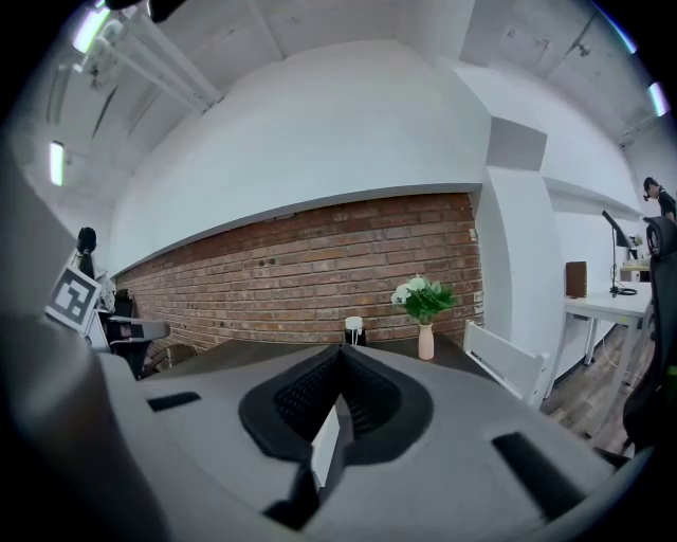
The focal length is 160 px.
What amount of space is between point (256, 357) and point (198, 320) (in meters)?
0.727

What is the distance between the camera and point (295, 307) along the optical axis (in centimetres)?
78.0

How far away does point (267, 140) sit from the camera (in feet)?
2.269

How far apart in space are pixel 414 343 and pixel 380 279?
319 mm

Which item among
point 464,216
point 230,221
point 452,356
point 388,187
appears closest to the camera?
point 452,356

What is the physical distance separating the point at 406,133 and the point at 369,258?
0.614 m

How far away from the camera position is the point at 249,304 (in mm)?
829

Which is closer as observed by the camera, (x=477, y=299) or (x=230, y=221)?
(x=477, y=299)

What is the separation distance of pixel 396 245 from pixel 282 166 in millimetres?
653

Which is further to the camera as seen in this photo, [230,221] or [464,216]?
[230,221]

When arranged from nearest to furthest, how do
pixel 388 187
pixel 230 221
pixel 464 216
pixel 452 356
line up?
pixel 452 356 → pixel 388 187 → pixel 464 216 → pixel 230 221

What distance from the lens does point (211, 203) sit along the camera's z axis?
0.746 meters

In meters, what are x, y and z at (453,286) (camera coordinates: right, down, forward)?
(0.530, 0.093, 0.657)

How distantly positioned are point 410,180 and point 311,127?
56.3 centimetres

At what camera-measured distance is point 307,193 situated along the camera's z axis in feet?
2.109

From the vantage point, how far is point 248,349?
69.3 cm

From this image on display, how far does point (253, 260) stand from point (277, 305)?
0.287 metres

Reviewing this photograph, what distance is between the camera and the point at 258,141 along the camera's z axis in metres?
0.702

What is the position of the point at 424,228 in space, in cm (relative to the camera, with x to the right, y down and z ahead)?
(39.5, -18.0, 68.8)

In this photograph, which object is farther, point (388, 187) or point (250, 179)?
point (250, 179)

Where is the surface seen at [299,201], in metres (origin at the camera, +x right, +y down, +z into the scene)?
(-0.175, -0.279, 0.648)

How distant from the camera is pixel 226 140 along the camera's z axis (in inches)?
29.73

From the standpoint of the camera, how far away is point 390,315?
2.302 ft
